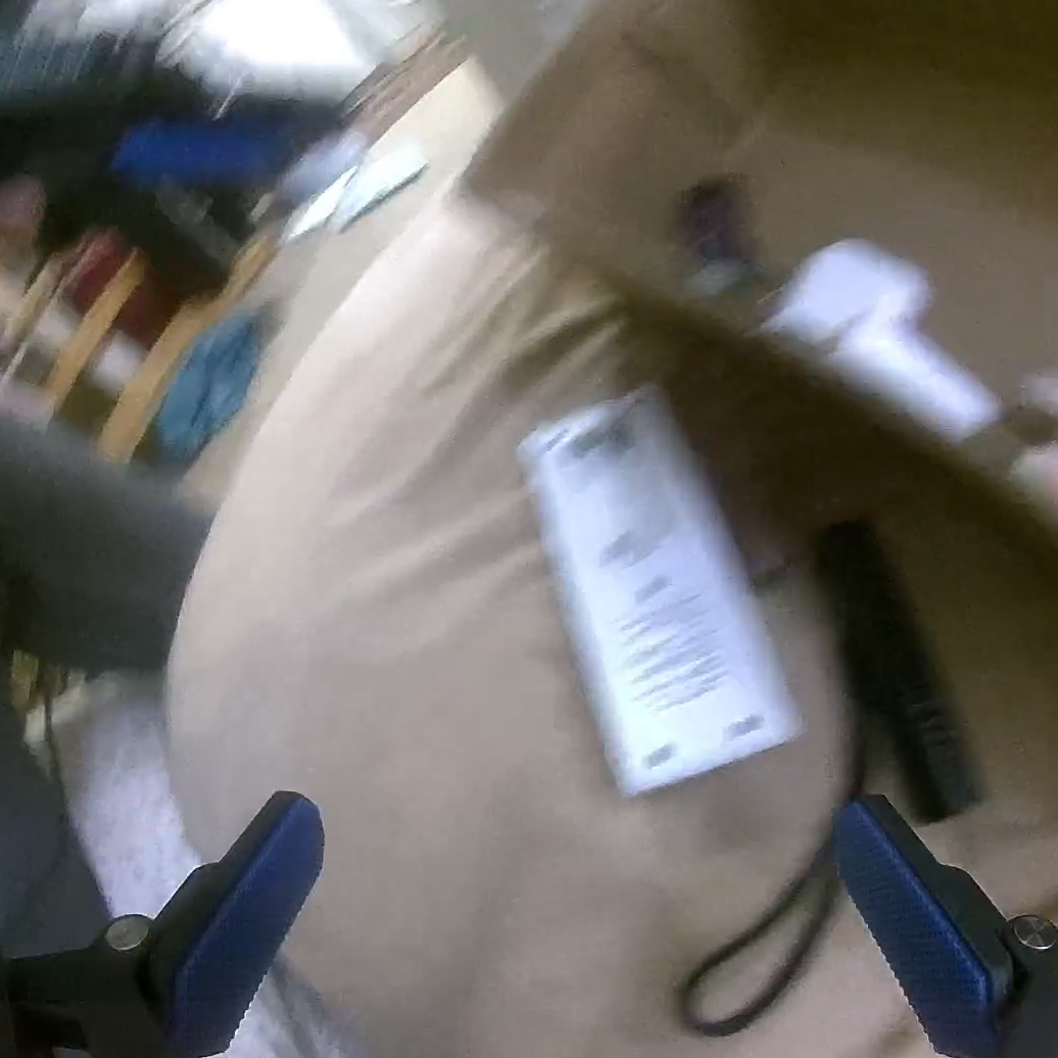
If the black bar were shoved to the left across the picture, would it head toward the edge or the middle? the middle
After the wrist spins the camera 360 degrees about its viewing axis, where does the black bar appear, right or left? right
